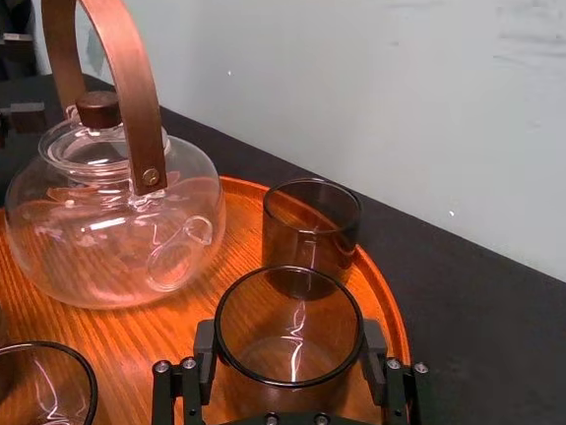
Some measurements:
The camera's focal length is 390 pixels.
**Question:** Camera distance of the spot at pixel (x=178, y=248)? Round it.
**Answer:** 22 cm.

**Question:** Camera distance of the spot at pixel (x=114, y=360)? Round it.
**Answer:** 22 cm.

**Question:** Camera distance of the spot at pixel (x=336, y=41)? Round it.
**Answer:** 36 cm.

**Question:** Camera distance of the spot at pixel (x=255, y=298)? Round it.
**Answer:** 19 cm.

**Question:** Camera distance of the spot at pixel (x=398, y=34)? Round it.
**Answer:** 32 cm.

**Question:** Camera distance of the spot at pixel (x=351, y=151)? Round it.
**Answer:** 40 cm.

